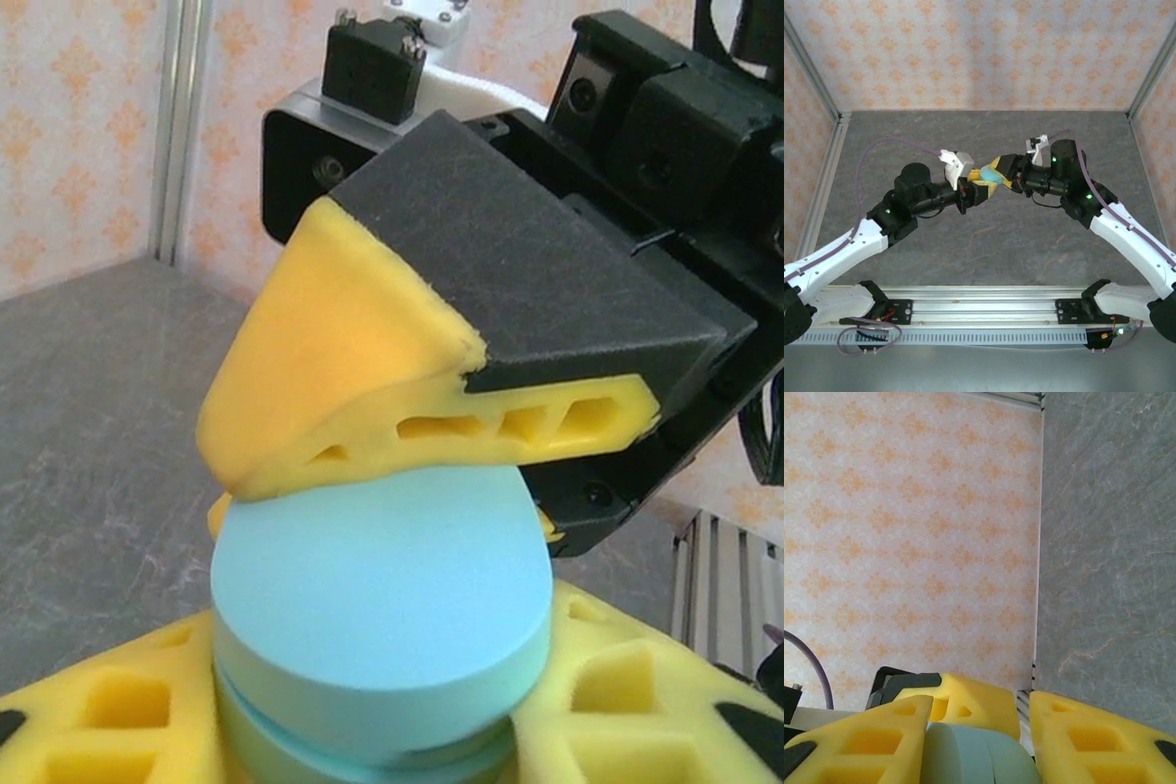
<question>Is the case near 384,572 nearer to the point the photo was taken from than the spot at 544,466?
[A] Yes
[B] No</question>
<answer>[A] Yes</answer>
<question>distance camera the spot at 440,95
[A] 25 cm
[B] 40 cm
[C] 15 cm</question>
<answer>[C] 15 cm</answer>
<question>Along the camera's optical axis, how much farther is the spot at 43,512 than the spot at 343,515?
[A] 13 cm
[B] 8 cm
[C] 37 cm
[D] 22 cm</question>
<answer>[C] 37 cm</answer>
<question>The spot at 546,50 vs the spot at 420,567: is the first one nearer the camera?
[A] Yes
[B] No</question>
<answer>[B] No</answer>
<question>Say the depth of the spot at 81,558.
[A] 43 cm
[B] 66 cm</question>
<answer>[A] 43 cm</answer>
